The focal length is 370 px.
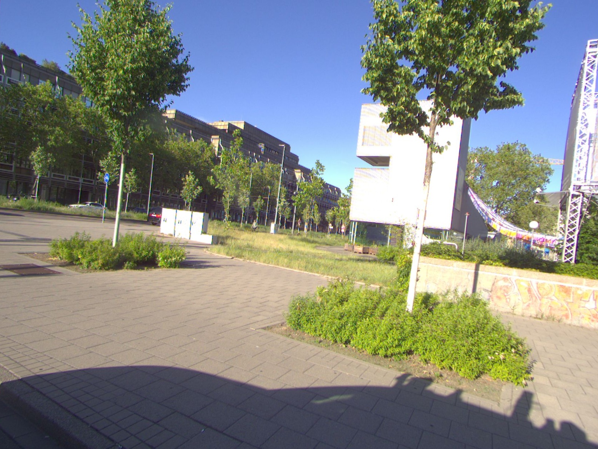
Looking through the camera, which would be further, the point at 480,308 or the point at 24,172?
the point at 24,172

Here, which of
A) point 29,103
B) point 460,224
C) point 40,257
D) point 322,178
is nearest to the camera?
point 40,257

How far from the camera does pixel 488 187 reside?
67686 mm

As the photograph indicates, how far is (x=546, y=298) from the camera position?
738cm

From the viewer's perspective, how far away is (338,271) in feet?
35.8

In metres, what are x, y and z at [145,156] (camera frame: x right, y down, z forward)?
(-26.22, -11.25, 64.96)

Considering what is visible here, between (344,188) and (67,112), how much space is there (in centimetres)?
4020

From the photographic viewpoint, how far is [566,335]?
20.4ft

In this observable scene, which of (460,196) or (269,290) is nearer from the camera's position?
(269,290)

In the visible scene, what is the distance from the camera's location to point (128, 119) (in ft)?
29.6

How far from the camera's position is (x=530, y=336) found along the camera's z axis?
585cm

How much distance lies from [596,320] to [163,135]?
1030 centimetres

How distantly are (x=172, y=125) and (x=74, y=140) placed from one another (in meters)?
54.6

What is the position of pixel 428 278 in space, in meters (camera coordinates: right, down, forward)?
(3.08, 1.23, 8.58)

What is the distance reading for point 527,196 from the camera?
62.4 m

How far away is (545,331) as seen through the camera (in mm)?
6299

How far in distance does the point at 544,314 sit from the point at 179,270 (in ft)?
26.1

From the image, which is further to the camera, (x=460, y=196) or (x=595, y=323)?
(x=460, y=196)

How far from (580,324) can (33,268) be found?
10777 millimetres

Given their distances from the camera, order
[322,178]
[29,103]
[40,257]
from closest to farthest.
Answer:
[40,257]
[322,178]
[29,103]

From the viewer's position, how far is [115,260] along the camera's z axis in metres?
7.82

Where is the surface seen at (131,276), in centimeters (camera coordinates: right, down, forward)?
(-326, 98, 735)

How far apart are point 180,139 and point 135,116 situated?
66596mm
